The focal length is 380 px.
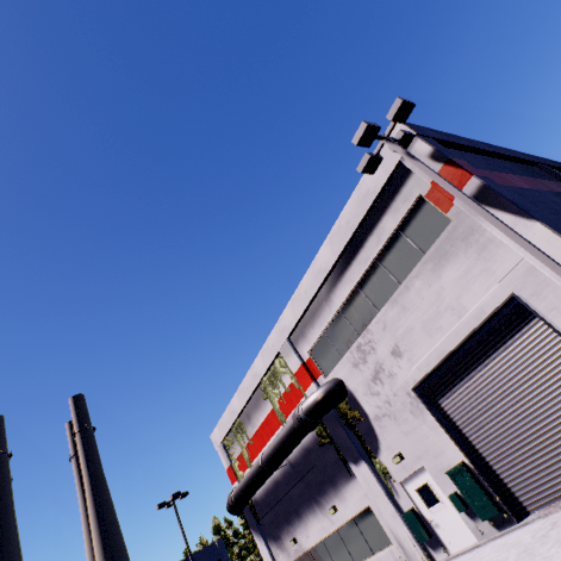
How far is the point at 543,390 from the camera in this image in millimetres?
11150

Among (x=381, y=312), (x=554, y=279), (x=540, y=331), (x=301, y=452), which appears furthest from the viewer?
(x=301, y=452)

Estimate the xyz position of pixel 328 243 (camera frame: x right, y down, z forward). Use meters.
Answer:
(2.04, -1.61, 16.23)

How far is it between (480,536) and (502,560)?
3.84 m

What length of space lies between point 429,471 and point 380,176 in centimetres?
1056

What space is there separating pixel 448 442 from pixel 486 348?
3548 millimetres

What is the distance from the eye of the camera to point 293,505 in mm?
20452

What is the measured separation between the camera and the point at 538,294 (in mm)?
10664

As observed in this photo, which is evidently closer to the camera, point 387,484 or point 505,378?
point 505,378

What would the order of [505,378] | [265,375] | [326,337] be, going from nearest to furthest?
[505,378]
[326,337]
[265,375]

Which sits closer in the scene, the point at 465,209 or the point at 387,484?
the point at 465,209

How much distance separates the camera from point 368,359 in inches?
612

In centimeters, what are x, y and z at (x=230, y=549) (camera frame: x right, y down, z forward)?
(-902, 4826, 7147)

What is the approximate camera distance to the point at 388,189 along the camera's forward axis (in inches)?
548

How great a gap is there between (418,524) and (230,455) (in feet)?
45.7

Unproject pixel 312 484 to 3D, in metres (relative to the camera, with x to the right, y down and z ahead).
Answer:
(1.55, 9.76, 19.07)

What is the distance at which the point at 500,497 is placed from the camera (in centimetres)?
1215

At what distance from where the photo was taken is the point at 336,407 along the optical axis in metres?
17.2

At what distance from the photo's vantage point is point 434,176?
34.7 ft

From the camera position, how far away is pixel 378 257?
14781mm

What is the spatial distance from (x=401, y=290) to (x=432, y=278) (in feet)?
4.24

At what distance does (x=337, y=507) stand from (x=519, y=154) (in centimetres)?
1889

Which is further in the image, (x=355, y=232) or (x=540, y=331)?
(x=355, y=232)
